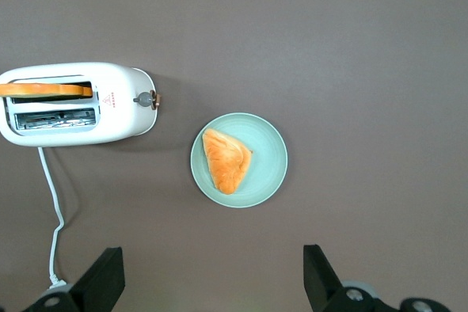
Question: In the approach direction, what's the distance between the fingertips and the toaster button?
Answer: About 35.3 cm

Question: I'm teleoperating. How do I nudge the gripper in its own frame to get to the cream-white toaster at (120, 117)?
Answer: 17.4 cm left, 4.4 cm up, 33.5 cm forward

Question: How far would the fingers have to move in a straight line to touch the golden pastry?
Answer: About 44.7 cm

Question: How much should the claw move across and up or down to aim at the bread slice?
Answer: 26.5 cm left, 8.5 cm up

